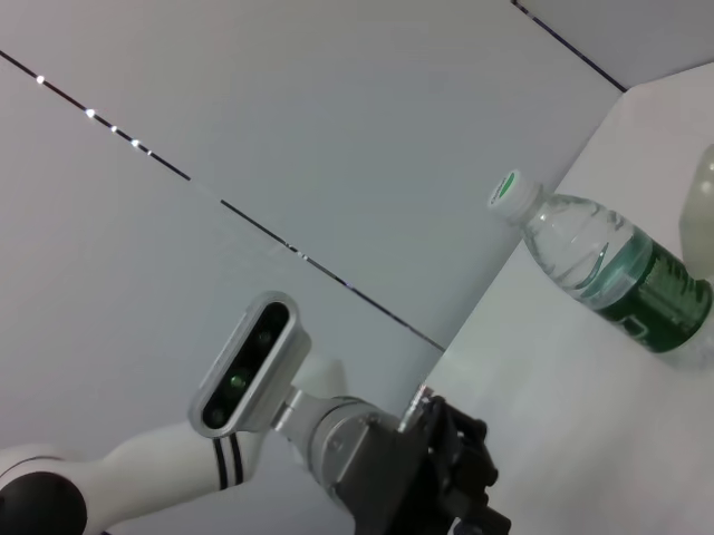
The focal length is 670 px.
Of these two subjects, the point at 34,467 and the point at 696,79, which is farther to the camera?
the point at 696,79

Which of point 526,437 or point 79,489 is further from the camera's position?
point 526,437

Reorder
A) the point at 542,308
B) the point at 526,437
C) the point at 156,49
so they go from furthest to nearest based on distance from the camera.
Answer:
the point at 156,49 → the point at 542,308 → the point at 526,437

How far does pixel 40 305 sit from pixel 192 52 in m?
0.353

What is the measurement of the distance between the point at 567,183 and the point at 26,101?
0.650 m

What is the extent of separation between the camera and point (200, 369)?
0.852 meters

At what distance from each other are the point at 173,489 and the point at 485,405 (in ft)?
1.060

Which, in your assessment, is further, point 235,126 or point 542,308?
point 235,126

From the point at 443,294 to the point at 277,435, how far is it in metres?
0.281

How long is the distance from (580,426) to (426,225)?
1.292 feet

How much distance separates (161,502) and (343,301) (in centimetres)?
41.6

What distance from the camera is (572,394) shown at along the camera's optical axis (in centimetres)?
56.2

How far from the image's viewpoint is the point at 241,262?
0.843m

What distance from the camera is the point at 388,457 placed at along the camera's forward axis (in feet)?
1.148

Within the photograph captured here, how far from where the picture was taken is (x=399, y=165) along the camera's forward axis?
84.9cm

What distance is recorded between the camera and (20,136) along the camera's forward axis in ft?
2.591

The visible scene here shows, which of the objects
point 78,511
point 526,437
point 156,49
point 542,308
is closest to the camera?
point 78,511

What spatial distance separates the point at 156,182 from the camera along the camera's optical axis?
2.678ft

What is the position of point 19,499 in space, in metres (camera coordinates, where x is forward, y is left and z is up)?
(0.404, 0.205, -0.137)

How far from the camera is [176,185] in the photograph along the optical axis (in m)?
0.820

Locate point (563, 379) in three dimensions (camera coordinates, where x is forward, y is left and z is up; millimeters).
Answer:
(585, -172, -95)

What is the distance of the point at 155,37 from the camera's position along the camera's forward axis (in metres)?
0.793

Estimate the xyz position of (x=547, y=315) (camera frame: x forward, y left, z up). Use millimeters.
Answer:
(682, -184, -47)
